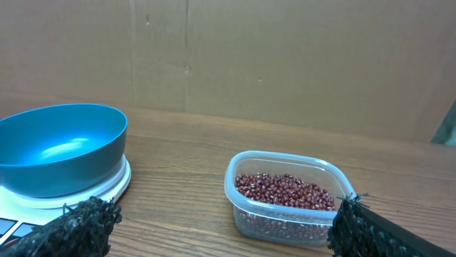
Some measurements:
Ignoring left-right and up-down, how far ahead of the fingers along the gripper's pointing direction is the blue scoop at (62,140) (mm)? 249 millimetres
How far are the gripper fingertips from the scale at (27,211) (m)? 0.301 metres
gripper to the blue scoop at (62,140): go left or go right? left
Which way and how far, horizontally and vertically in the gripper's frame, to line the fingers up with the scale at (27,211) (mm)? left: 236 millimetres and down: 132 millimetres
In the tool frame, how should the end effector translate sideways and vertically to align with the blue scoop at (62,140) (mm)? left: 261 millimetres and down: 98 millimetres
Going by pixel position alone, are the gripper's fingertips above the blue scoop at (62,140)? no
